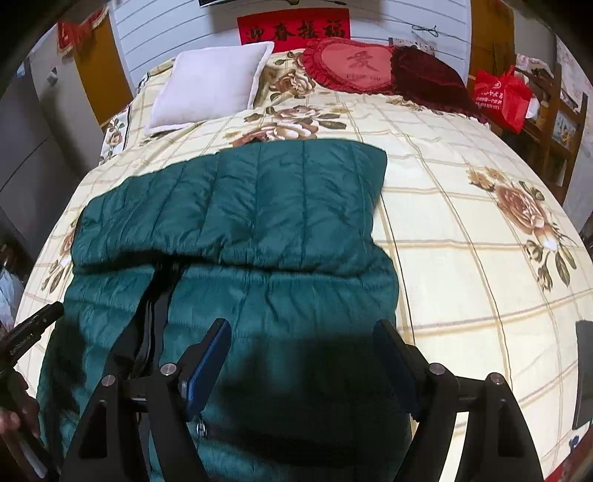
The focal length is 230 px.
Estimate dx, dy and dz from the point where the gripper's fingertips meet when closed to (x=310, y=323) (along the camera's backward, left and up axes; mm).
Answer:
(-41, -8, -9)

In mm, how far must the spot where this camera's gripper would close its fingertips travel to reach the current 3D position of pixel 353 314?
58

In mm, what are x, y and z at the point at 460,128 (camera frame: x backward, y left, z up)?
(-432, -451, 374)

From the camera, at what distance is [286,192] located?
0.204m

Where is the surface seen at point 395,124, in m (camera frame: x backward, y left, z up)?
(-0.424, -0.225, 0.323)

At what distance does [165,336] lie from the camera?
0.170 metres

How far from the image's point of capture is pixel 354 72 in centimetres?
67.1

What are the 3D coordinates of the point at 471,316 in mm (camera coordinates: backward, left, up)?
(-174, -171, -52)

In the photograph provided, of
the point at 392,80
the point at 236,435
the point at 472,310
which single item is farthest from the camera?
the point at 392,80

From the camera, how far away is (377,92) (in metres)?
0.698

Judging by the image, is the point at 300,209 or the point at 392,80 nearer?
the point at 300,209

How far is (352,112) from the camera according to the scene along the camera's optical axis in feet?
1.564

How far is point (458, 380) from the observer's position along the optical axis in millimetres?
62

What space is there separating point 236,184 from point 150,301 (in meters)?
0.148

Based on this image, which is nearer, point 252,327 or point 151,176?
point 252,327

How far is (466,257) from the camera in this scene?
0.694ft

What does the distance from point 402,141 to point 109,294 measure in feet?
1.767

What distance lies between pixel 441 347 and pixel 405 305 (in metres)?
0.054

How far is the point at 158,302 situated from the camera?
0.618 ft

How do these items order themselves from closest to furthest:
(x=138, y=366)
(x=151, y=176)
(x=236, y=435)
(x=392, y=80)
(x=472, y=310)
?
(x=236, y=435) → (x=138, y=366) → (x=472, y=310) → (x=151, y=176) → (x=392, y=80)

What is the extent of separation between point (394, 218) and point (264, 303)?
18.2cm

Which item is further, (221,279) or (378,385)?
(221,279)

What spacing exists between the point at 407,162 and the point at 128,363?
0.460 meters

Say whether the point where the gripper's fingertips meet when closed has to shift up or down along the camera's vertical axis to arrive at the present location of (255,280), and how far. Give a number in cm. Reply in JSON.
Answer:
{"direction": "up", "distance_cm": 2.2}

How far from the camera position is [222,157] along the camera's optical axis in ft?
0.807

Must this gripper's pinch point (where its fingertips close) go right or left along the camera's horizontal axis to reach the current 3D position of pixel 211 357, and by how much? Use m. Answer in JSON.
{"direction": "left", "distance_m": 0.037}

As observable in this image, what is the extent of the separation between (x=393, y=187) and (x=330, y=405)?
0.277m
